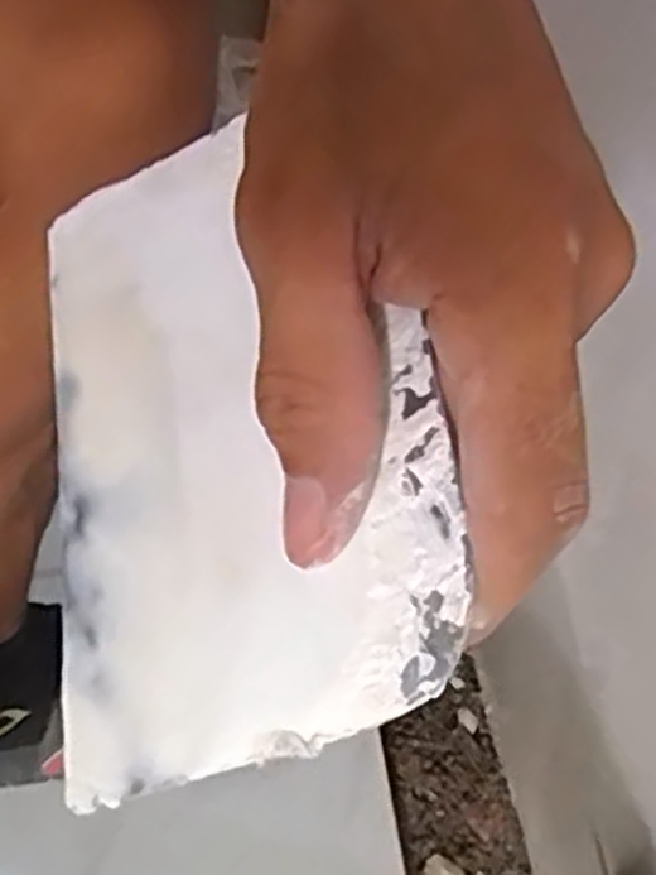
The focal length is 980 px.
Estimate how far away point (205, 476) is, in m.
0.202
